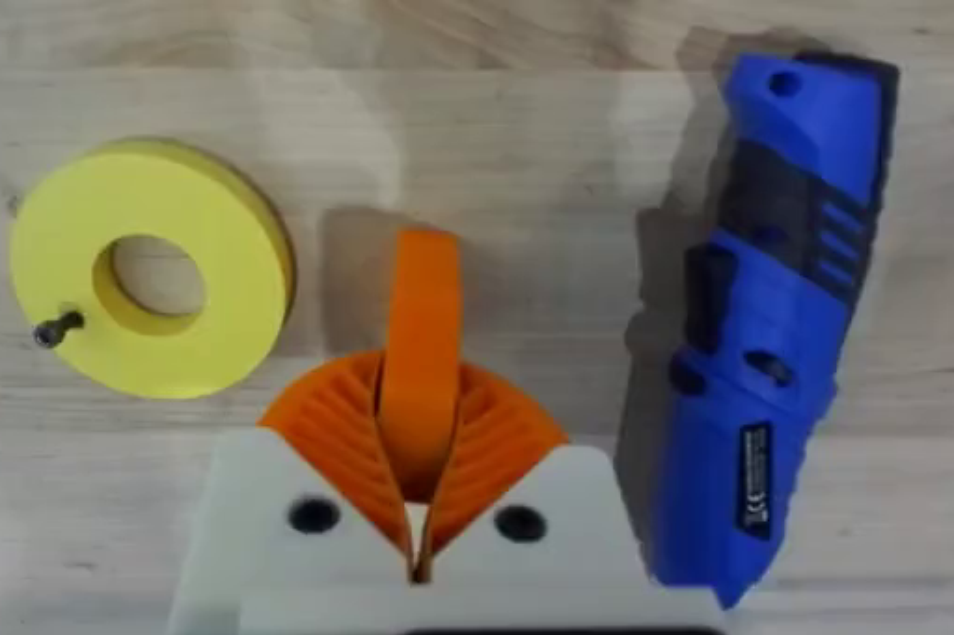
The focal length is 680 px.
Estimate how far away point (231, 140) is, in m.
0.216
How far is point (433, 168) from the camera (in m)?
0.222
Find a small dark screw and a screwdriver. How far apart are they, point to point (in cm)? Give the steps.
Small dark screw: pixel (54, 334), depth ≈ 21.7 cm
Screwdriver: pixel (763, 319), depth ≈ 20.8 cm
Offset across the image ≈ 22.1 cm
Depth offset = 21.7 - 20.8 = 0.9 cm
Straight-line distance = √(offset across the image² + depth offset²) = √(22.1² + 0.9²) = 22.1 cm
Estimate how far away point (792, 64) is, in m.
0.177
